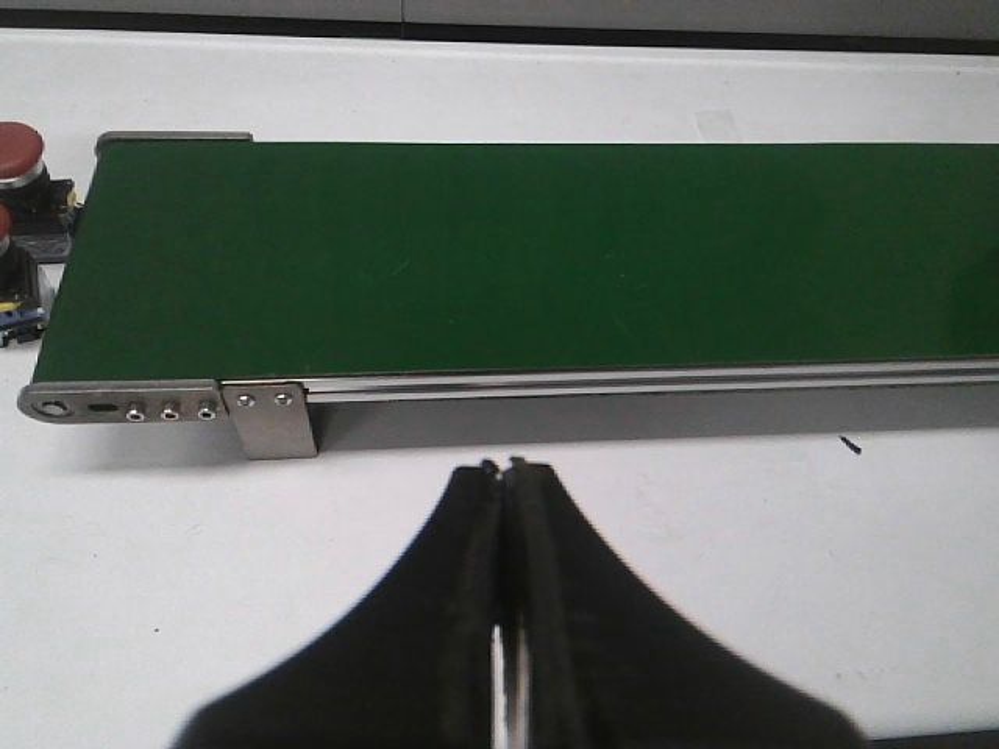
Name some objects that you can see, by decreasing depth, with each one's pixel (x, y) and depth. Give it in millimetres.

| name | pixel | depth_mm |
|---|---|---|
| red push button | [21, 145] | 386 |
| green conveyor belt | [191, 259] | 360 |

